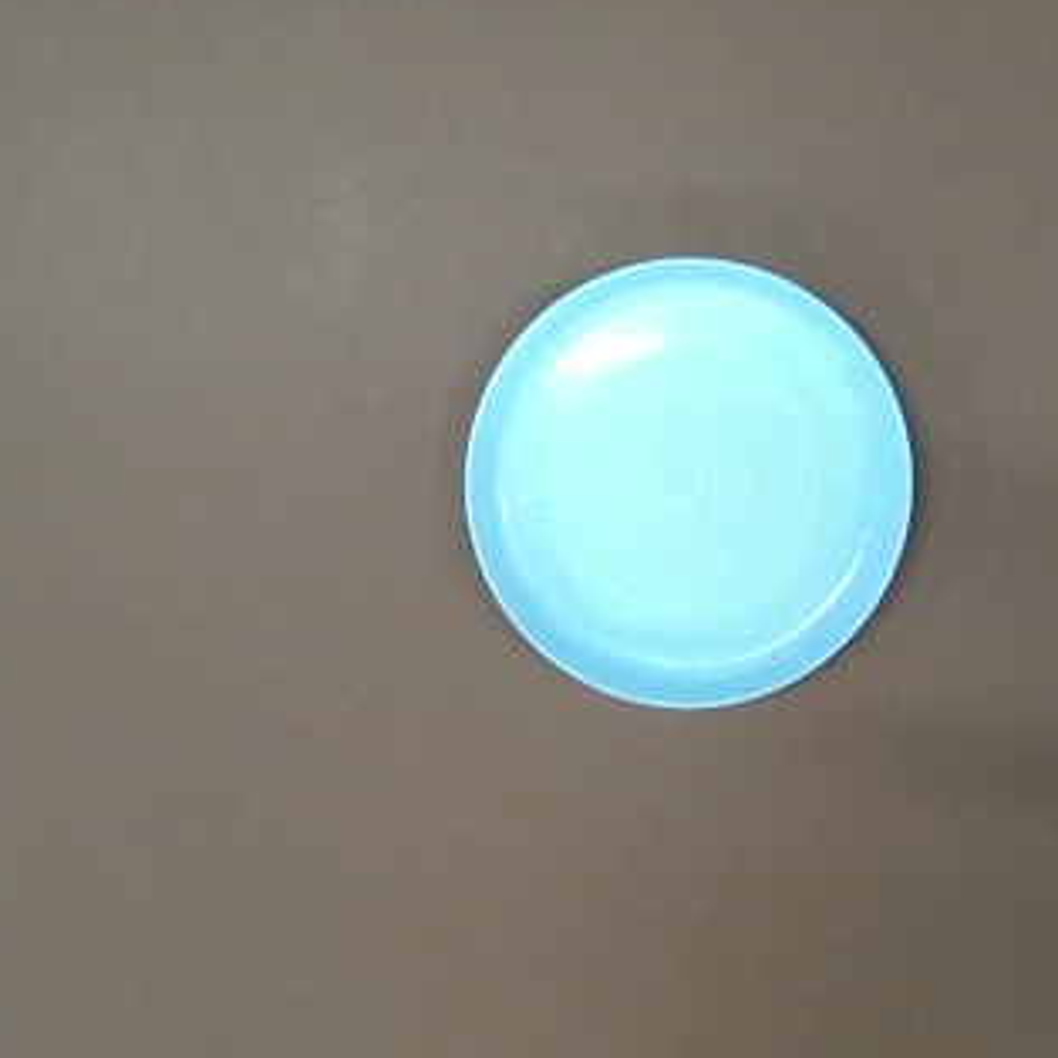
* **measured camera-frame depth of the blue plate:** 0.56 m
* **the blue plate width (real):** 0.19 m
